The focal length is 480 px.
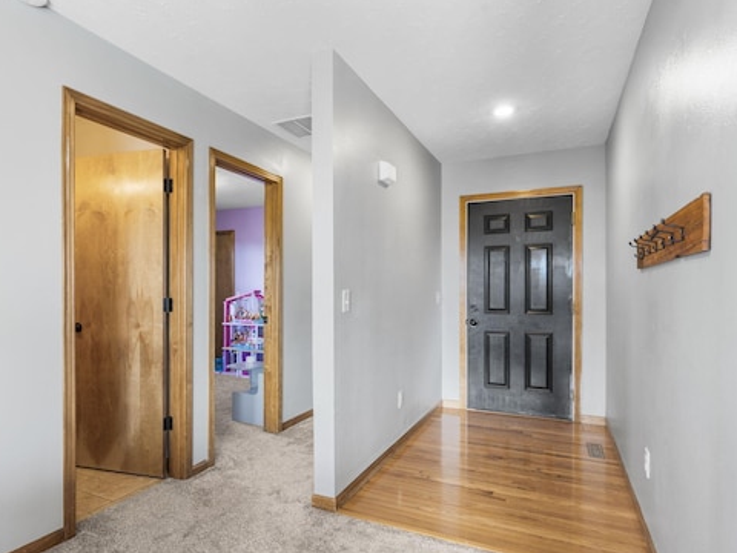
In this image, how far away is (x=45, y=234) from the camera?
2.00 metres

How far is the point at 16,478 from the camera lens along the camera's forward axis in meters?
1.84

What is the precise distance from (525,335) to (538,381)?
43 cm

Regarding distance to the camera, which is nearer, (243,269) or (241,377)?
(241,377)

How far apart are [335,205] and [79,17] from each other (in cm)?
145

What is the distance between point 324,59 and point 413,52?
47cm

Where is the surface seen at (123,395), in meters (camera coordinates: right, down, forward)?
(-1.58, 0.77, 2.92)

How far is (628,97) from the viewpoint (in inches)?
114

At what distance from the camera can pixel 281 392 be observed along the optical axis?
3.84m

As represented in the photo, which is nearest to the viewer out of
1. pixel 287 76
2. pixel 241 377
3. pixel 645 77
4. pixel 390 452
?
pixel 645 77

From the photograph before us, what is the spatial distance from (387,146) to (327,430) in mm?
1936

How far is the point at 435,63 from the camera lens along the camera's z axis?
2717 mm

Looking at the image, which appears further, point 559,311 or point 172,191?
point 559,311

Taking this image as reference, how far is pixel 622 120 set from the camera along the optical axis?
316cm

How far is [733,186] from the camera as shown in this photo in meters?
1.22

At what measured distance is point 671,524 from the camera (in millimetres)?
1786

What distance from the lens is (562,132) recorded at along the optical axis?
3.98 m

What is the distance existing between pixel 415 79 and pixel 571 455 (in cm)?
274

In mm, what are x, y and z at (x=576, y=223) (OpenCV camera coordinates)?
(1797, -455, 4430)

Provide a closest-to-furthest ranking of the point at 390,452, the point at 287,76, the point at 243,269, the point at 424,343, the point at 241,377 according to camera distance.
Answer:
the point at 287,76 < the point at 390,452 < the point at 424,343 < the point at 241,377 < the point at 243,269

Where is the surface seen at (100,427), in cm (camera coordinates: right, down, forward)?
(-176, 99, 296)

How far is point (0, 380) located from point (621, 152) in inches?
140

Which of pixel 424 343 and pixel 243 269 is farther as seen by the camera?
pixel 243 269
